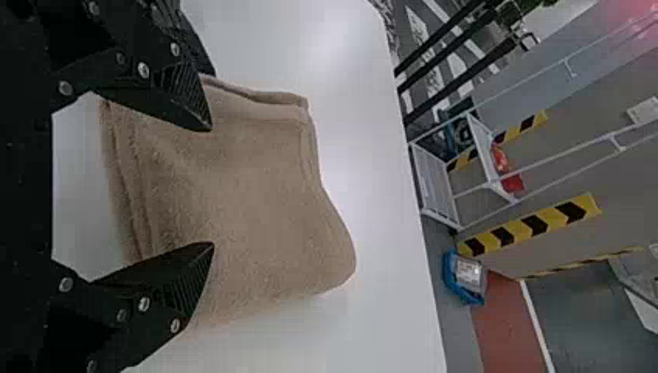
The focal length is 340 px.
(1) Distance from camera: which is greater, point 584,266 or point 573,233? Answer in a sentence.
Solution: Ranking point 584,266 and point 573,233 by depth, the farther comes out as point 584,266.
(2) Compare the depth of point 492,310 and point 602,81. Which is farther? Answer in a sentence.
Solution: Of the two, point 492,310 and point 602,81, the farther is point 492,310.
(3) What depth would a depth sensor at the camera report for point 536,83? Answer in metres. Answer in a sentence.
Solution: Point 536,83 has a depth from the camera of 2.17 m.
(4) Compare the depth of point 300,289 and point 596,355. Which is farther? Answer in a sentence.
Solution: Between point 596,355 and point 300,289, the one that lies farther from the camera is point 596,355.
